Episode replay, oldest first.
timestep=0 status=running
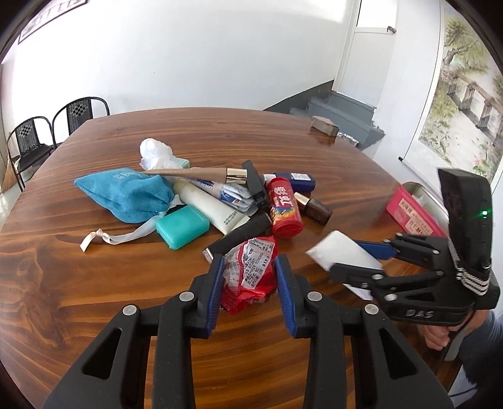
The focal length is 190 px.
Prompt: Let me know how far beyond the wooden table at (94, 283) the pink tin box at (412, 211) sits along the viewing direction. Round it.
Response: 5 inches

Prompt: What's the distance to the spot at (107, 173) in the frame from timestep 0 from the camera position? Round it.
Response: 7 inches

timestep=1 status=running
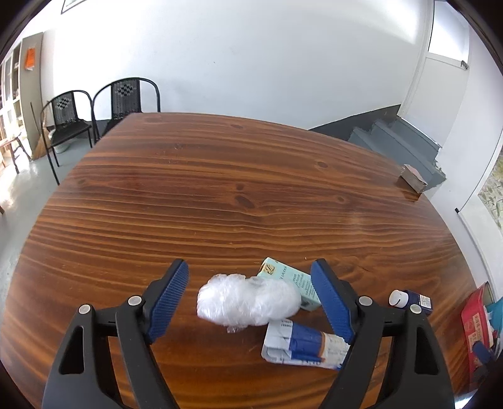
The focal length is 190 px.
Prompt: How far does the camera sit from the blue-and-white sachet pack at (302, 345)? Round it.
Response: 4 inches

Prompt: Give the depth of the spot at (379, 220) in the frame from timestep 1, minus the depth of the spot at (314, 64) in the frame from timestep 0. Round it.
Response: -49 inches

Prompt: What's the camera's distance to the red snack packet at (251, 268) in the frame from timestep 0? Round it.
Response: 4 inches

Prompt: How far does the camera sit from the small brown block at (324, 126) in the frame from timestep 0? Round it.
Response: 25 inches

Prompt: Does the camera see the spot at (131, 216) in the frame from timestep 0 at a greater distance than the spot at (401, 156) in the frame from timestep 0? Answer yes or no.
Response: no

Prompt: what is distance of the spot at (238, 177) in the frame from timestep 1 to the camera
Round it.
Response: 11 inches

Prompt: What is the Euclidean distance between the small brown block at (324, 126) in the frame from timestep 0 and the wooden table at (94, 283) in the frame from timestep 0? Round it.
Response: 30 inches

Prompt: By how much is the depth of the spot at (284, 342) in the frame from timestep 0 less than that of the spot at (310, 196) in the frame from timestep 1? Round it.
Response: 6 inches

